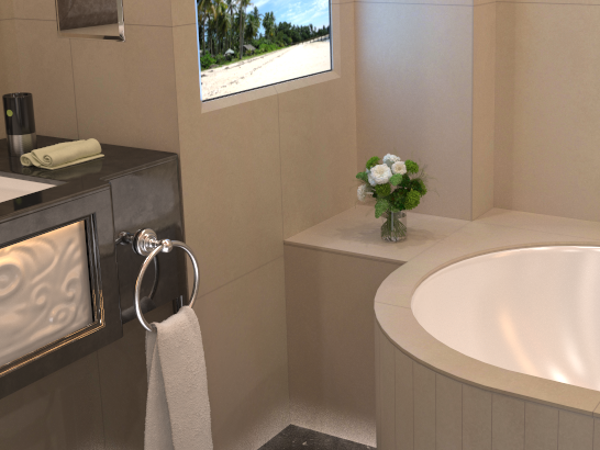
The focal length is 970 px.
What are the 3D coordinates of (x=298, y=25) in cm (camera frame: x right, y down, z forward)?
(-1, -53, 256)

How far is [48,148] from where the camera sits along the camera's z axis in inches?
84.2

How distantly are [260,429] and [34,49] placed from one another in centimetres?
113

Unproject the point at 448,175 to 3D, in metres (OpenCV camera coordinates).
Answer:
(0.42, -0.14, 2.71)

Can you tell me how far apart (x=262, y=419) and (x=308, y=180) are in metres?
0.65

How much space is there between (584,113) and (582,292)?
491 mm

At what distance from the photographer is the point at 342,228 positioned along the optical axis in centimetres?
269

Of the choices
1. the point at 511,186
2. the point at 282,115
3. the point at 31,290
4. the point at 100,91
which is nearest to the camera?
the point at 31,290

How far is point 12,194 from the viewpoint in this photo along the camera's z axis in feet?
6.89

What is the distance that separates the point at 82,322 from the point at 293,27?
97cm

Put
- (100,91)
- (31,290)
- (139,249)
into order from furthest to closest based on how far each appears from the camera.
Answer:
(100,91), (139,249), (31,290)

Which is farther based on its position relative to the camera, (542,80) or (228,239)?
(542,80)

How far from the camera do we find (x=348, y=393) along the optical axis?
2621mm

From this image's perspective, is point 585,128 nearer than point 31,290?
No

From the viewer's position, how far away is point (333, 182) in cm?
278

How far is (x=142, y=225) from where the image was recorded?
2148mm

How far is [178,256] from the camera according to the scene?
2260 millimetres

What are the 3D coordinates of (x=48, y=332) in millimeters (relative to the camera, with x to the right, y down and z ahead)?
(-476, 202, 1948)

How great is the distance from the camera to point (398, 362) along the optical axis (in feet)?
6.42

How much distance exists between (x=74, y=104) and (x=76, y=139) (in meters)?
0.09

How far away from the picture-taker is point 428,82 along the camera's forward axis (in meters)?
2.66

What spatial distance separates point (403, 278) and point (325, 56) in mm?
731
